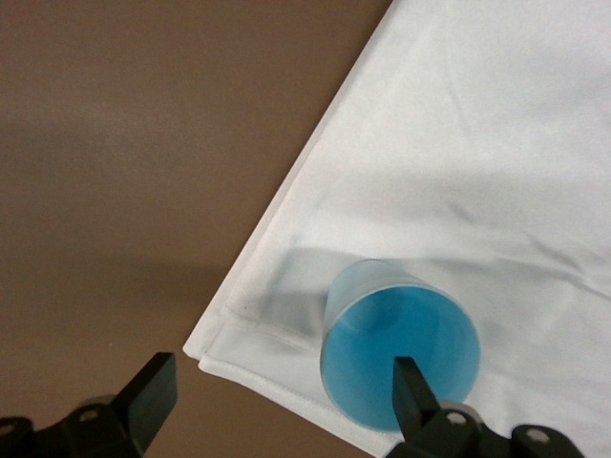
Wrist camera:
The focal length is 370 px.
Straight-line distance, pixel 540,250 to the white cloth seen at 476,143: 86mm.
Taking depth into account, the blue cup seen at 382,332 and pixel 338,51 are 184mm apart.
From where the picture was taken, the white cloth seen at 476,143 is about 236mm away.
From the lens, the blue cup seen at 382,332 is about 249mm away.
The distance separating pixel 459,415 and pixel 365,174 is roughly 161mm.
